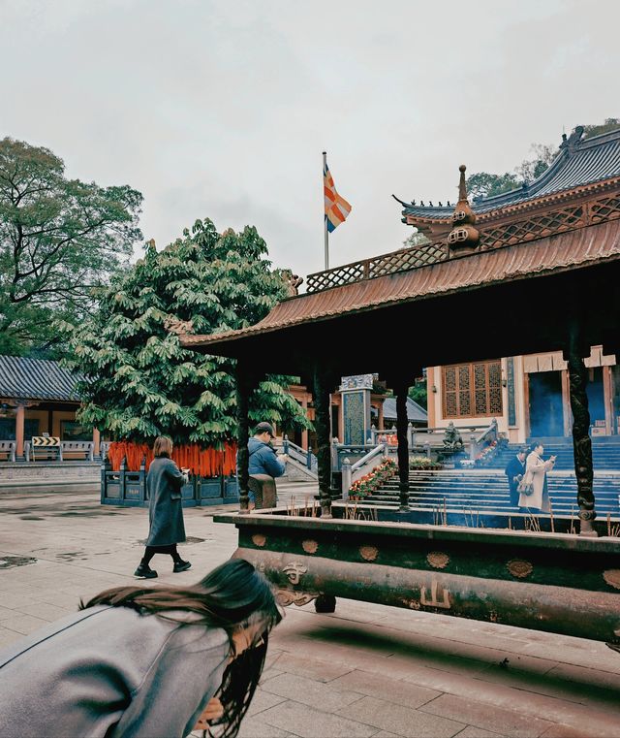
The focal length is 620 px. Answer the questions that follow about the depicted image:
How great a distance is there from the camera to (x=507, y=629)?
5.61m

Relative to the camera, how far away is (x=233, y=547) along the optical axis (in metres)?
10.1

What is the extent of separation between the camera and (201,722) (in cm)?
184

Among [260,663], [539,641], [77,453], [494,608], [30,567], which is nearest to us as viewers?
[260,663]

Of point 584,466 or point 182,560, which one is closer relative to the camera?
point 584,466

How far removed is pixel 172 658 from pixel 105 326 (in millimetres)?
16808

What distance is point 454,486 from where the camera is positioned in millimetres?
15203

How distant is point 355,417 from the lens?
21.5 m

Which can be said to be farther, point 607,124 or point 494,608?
point 607,124

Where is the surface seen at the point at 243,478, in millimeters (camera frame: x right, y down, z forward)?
(-699, 1154, 6531)

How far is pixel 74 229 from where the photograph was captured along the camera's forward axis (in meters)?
35.9

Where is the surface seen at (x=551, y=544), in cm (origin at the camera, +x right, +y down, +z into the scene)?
(157, 114, 402)

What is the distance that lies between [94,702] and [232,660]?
0.45 metres

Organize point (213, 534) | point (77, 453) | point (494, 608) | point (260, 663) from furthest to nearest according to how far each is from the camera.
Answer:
point (77, 453)
point (213, 534)
point (494, 608)
point (260, 663)

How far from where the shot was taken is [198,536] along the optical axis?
1121 cm

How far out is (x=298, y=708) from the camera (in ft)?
12.5

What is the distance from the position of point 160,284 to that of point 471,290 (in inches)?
540

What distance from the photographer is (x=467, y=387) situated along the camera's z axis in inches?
942

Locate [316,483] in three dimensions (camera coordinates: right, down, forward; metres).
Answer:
(0.27, 4.83, 26.20)

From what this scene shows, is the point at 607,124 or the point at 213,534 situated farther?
the point at 607,124

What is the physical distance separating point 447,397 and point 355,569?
2004 cm

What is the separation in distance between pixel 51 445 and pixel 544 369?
2374 centimetres

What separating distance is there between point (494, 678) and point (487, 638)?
1.01 metres
